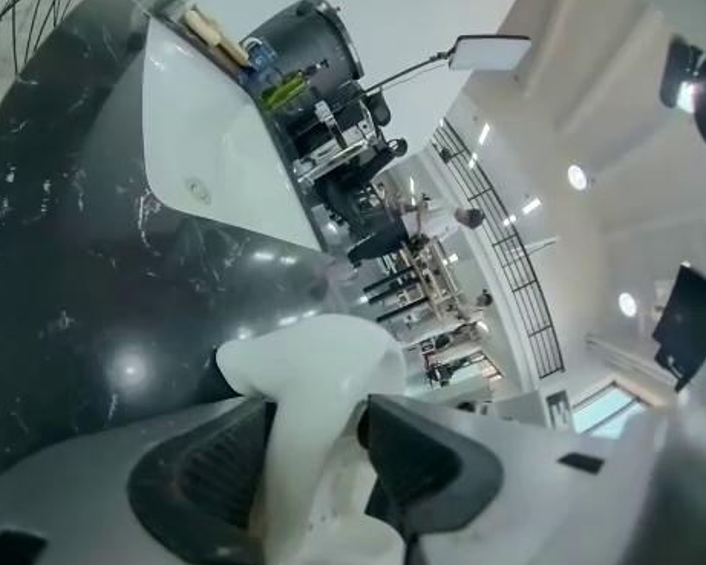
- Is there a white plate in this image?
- no
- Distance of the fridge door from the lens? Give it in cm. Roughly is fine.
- fridge door not visible
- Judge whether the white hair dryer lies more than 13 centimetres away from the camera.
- no
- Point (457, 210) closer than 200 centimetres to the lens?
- no
